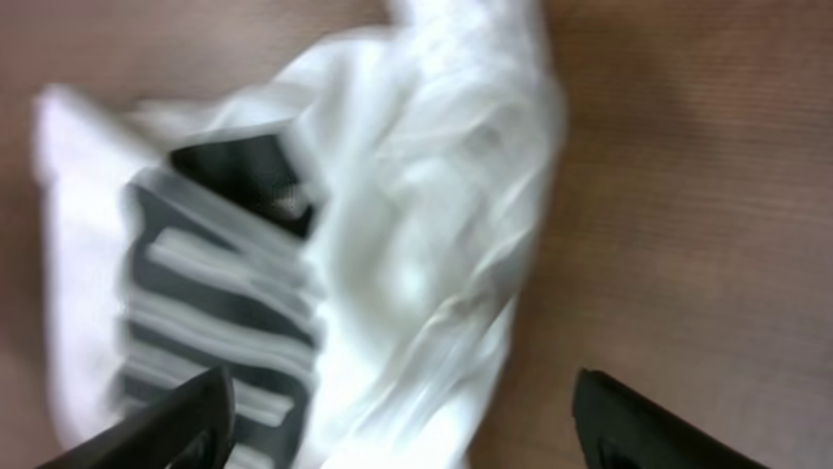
> gap between jaw tips and the white garment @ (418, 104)?
9.7 cm.
